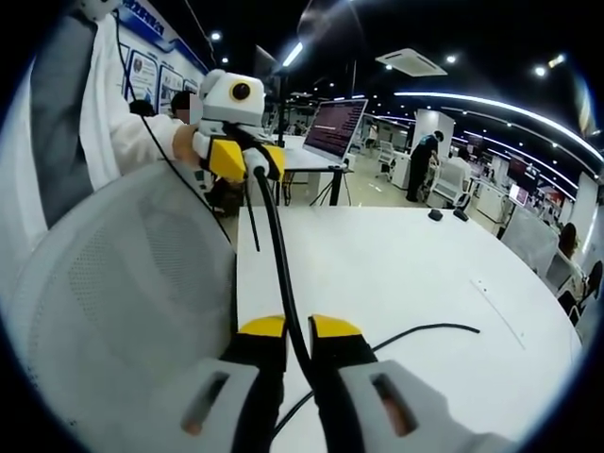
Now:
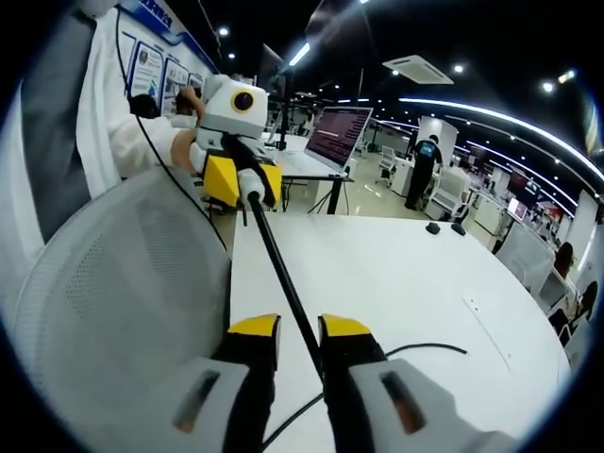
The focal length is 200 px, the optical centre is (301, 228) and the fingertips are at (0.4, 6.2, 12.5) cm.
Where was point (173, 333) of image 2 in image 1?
[178, 328]
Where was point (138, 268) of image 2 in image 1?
[141, 259]
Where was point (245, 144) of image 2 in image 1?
[246, 131]
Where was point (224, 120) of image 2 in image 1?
[223, 110]
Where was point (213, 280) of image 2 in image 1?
[219, 273]
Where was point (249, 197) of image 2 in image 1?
[255, 172]
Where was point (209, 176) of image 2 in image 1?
[215, 157]
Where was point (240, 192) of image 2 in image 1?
[246, 168]
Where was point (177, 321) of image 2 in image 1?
[183, 318]
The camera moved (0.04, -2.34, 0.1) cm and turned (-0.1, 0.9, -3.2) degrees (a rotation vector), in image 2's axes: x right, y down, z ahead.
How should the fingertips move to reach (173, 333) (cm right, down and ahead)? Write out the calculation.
Same point in image 1: (178, 328)
Lens distortion: too large to triangulate
Estimated depth ≈ 19.0 cm
Right of the camera ≈ -16.5 cm
Down from the camera ≈ 13.4 cm
Offset = (right, down, depth) − fingertips = (-16.5, 13.4, 19.0) − (0.4, 6.2, 12.5) = (-16.9, 7.2, 6.5) cm
Between the fingers? no
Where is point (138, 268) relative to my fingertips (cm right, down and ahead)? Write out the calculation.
Same point in image 1: (141, 259)
Lens distortion: too large to triangulate
Estimated depth ≈ 17.4 cm
Right of the camera ≈ -19.4 cm
Down from the camera ≈ 4.7 cm
Offset = (right, down, depth) − fingertips = (-19.4, 4.7, 17.4) − (0.4, 6.2, 12.5) = (-19.8, -1.5, 4.9) cm
Between the fingers? no
